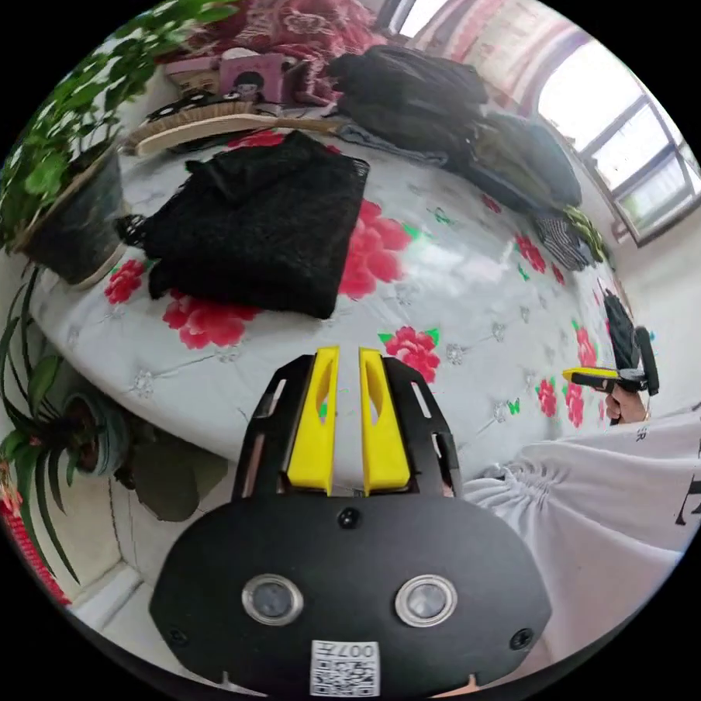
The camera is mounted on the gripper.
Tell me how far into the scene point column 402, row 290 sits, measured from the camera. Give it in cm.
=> 30.4
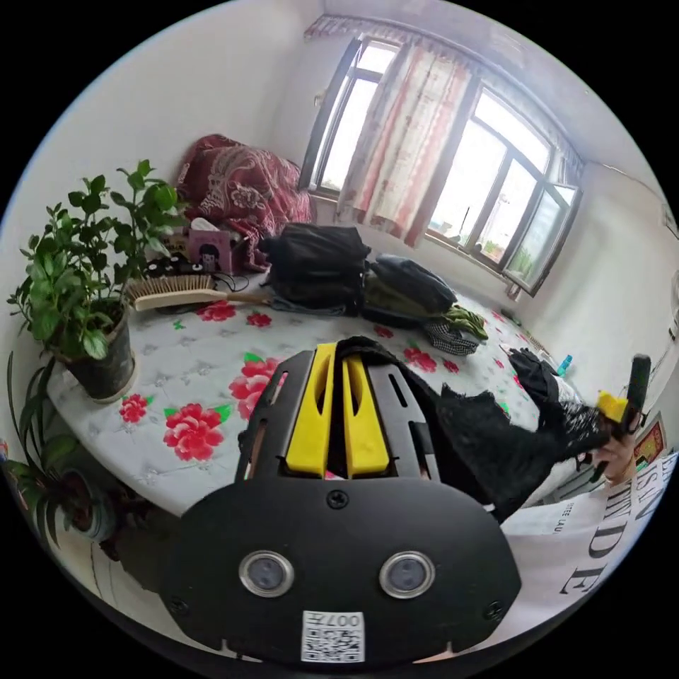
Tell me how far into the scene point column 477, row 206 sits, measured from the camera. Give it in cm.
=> 153.6
